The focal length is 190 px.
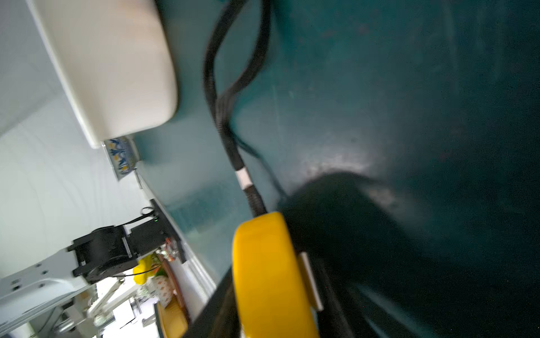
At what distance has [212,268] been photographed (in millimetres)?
248

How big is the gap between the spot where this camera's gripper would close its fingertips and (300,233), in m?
0.021

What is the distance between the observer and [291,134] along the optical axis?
0.088 meters

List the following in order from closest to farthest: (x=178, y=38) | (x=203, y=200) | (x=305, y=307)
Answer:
(x=305, y=307), (x=178, y=38), (x=203, y=200)

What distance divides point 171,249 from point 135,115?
14.11 inches

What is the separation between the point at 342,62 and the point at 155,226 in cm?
48.3

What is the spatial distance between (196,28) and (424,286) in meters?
0.166

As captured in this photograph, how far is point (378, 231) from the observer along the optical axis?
70 mm

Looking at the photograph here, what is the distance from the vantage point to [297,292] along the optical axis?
6.1 cm

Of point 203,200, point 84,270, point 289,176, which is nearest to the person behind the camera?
point 289,176

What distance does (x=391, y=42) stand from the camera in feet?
0.173

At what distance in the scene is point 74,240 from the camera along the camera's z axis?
1.120 feet

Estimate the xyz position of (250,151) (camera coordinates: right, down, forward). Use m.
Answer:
(-0.014, -0.008, 0.114)

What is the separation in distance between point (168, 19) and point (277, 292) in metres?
0.183

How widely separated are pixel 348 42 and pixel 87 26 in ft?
0.477

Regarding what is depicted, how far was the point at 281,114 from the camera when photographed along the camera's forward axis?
3.49 inches

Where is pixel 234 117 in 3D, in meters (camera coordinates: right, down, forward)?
(-0.024, -0.028, 0.117)

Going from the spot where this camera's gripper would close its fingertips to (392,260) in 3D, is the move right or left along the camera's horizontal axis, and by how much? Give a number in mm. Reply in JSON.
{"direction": "right", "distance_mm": 38}

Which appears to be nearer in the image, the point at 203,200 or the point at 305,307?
the point at 305,307

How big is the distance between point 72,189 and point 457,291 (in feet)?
2.657

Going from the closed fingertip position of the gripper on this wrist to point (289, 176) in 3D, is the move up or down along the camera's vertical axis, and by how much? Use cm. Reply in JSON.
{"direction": "up", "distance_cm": 4.6}

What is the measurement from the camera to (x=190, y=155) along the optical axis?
0.191m

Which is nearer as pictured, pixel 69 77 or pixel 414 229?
pixel 414 229

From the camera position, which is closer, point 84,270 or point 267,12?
point 267,12

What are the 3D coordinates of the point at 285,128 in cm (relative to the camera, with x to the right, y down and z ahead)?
(0.6, -1.7, 8.9)

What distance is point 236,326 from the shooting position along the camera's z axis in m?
0.065

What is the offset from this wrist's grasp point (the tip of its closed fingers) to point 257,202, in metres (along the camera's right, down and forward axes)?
(-0.013, -0.033, 0.004)
